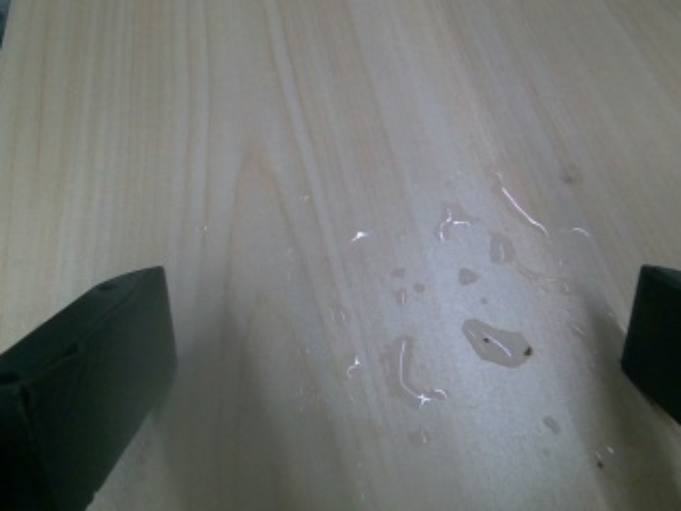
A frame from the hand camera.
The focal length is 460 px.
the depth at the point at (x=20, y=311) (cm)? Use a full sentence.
The distance from the camera to the point at (x=20, y=311) is 10.4 centimetres.
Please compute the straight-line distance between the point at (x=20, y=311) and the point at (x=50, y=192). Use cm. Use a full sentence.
The Euclidean distance from the point at (x=20, y=311) to the point at (x=50, y=192) measures 3.2 centimetres.
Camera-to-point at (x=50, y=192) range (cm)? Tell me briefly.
The point at (x=50, y=192) sits 11.8 centimetres from the camera.
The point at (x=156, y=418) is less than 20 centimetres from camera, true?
yep
